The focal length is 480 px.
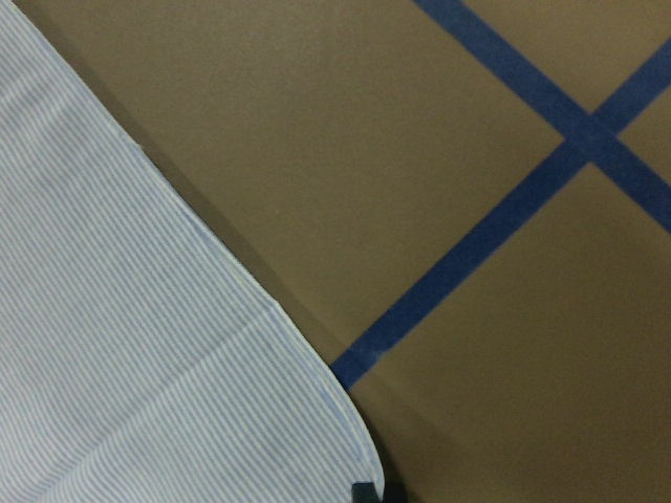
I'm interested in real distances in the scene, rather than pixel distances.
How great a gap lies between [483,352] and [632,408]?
45mm

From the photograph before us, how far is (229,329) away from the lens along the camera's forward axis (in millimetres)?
170

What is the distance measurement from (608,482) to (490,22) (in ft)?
0.481

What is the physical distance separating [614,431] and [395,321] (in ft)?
0.237

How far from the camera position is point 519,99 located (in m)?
0.153

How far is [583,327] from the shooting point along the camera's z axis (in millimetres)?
147

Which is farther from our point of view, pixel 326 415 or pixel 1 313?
pixel 1 313

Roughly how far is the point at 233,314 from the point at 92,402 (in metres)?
0.065

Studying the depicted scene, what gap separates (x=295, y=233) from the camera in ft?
0.550

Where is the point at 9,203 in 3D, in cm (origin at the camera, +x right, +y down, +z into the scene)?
(-12.9, -1.8, 19.1)

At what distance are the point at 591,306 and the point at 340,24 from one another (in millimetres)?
123

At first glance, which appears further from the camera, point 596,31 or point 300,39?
point 300,39

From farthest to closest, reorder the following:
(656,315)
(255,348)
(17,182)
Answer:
1. (17,182)
2. (255,348)
3. (656,315)

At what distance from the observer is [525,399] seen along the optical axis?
150mm

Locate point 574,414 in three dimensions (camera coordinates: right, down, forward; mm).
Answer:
(72, 50, 147)

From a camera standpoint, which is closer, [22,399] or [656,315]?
[656,315]

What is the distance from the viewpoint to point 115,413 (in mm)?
178

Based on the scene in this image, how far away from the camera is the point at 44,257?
0.614 ft

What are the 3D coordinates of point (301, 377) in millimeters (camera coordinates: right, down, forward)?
(-12, 43, 164)

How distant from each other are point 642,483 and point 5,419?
225mm

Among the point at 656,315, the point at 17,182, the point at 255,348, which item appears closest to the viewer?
the point at 656,315

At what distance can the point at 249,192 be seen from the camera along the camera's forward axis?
0.171 meters

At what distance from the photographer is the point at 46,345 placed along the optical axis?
0.608ft
